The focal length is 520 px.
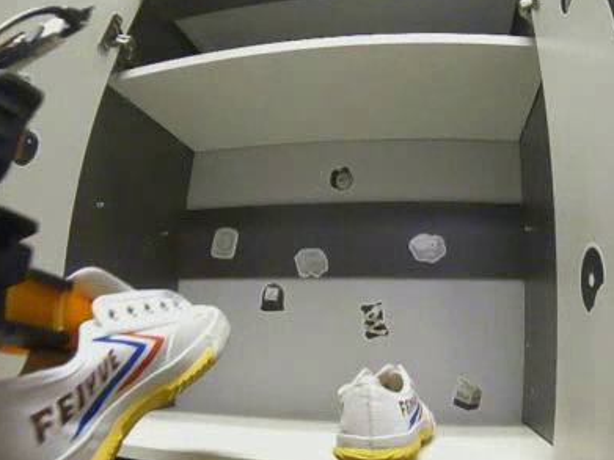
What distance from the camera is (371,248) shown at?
0.685 metres

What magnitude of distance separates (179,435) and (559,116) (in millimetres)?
502

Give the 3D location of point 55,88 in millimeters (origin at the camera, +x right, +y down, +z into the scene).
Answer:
(-270, -183, 474)

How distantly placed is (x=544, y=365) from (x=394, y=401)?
0.212 metres

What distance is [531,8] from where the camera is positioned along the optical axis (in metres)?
0.462

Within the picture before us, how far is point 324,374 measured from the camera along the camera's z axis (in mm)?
649

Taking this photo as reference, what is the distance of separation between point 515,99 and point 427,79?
0.115 m

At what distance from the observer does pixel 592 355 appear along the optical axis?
27.4 centimetres

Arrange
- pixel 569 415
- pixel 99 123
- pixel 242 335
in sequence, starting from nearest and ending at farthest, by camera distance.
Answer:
1. pixel 569 415
2. pixel 99 123
3. pixel 242 335

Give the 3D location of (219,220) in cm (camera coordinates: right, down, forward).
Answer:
(-13.2, -1.9, 75.5)

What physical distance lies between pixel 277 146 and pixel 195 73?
0.226 metres

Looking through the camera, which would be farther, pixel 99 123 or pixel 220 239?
pixel 220 239

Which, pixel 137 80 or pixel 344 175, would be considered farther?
pixel 344 175

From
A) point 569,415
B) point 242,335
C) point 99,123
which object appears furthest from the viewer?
point 242,335

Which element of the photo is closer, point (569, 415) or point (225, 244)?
point (569, 415)

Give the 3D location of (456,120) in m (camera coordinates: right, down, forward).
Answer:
(0.190, -0.173, 0.642)

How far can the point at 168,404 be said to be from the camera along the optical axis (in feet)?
2.233

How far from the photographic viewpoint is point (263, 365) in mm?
674

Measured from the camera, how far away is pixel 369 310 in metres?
0.660

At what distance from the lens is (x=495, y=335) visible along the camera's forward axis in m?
0.609

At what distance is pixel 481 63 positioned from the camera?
51.2 centimetres

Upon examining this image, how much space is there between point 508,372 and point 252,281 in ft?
1.251

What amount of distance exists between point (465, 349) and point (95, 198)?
0.510 metres
